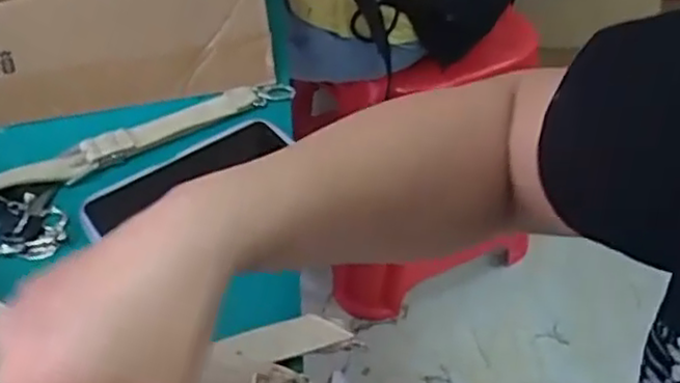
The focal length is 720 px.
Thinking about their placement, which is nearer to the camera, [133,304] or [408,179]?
[133,304]

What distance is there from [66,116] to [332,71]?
48.4 centimetres

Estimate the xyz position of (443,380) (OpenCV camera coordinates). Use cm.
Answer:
(17.7, 32.5, 126.7)

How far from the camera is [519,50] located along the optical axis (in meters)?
1.133

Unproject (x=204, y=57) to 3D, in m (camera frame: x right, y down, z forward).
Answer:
(-0.123, -0.121, 0.636)

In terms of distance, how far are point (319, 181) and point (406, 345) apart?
102.9 centimetres

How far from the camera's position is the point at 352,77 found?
1031mm

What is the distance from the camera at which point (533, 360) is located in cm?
131.3

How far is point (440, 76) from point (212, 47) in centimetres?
49.2

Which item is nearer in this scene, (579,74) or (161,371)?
(161,371)

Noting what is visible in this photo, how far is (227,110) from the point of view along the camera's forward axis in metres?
0.603

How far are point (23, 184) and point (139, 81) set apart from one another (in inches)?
6.04

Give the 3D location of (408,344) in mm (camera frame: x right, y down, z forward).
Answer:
(119, 267, 1283)

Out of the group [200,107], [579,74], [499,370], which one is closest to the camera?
[579,74]

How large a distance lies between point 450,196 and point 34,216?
322 mm

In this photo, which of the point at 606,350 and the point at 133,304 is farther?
the point at 606,350

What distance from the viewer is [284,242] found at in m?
0.298

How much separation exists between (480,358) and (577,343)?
183 millimetres

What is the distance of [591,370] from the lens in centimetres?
131.1

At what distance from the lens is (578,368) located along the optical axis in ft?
4.305

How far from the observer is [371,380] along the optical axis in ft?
4.078

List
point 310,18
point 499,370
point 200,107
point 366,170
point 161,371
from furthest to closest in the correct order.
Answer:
1. point 499,370
2. point 310,18
3. point 200,107
4. point 366,170
5. point 161,371

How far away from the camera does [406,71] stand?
40.43 inches
